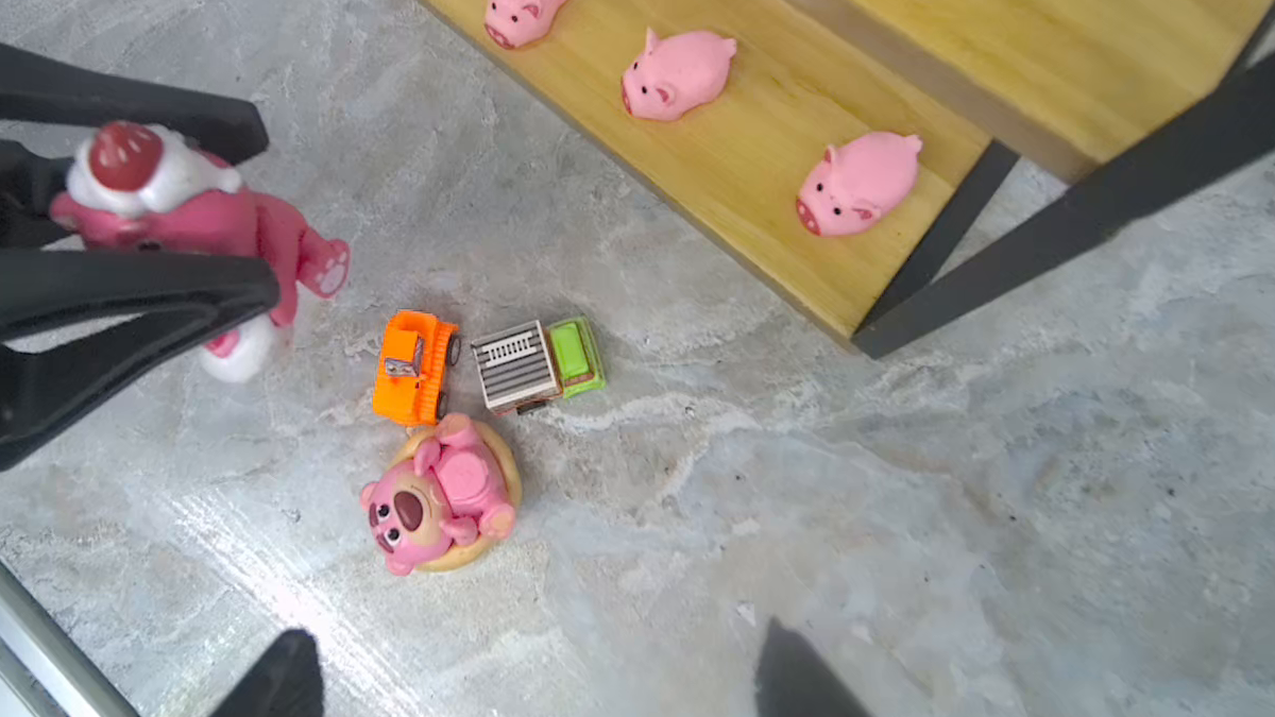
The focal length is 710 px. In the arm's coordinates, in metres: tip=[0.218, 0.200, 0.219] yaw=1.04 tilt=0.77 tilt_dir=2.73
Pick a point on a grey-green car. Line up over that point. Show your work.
Grey-green car: pixel (537, 363)
Spot straight below the gripper: (590, 552)
Offset right in the image ~ -0.018 m
Offset up in the image ~ 0.067 m
Image right, in the arm's axes = (cos(yaw), sin(yaw)) = (cos(1.04), sin(1.04)) = (0.506, 0.862)
Image up, in the arm's axes = (-sin(yaw), cos(yaw)) = (-0.862, 0.506)
Move = offset right * image right + offset up * image up = -0.018 * (0.506, 0.862) + 0.067 * (-0.862, 0.506) = (-0.067, 0.018) m
New position = tip + move = (0.218, 0.200) + (-0.067, 0.018) = (0.151, 0.218) m
Distance to move = sqrt((-0.067)**2 + 0.018**2) = 0.069 m
Lined up already (within 0.02 m)? 0.069 >= 0.02, so no
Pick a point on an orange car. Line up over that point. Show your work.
Orange car: pixel (415, 363)
Spot straight below the gripper: (590, 552)
Offset right in the image ~ -0.068 m
Offset up in the image ~ 0.069 m
Image right, in the arm's axes = (cos(yaw), sin(yaw)) = (cos(1.04), sin(1.04)) = (0.506, 0.862)
Image up, in the arm's axes = (-sin(yaw), cos(yaw)) = (-0.862, 0.506)
Move = offset right * image right + offset up * image up = -0.068 * (0.506, 0.862) + 0.069 * (-0.862, 0.506) = (-0.094, -0.024) m
New position = tip + move = (0.218, 0.200) + (-0.094, -0.024) = (0.124, 0.176) m
Distance to move = sqrt((-0.094)**2 + (-0.024)**2) = 0.097 m
Lined up already (within 0.02 m)? 0.097 >= 0.02, so no
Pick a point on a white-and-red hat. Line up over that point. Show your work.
White-and-red hat: pixel (128, 164)
Spot straight below the gripper: (590, 552)
Offset right in the image ~ -0.080 m
Offset up in the image ~ 0.078 m
Image right, in the arm's axes = (cos(yaw), sin(yaw)) = (cos(1.04), sin(1.04)) = (0.506, 0.862)
Image up, in the arm's axes = (-sin(yaw), cos(yaw)) = (-0.862, 0.506)
Move = offset right * image right + offset up * image up = -0.080 * (0.506, 0.862) + 0.078 * (-0.862, 0.506) = (-0.108, -0.029) m
New position = tip + move = (0.218, 0.200) + (-0.108, -0.029) = (0.110, 0.171) m
Distance to move = sqrt((-0.108)**2 + (-0.029)**2) = 0.112 m
Lined up already (within 0.02 m)? 0.112 >= 0.02, so no
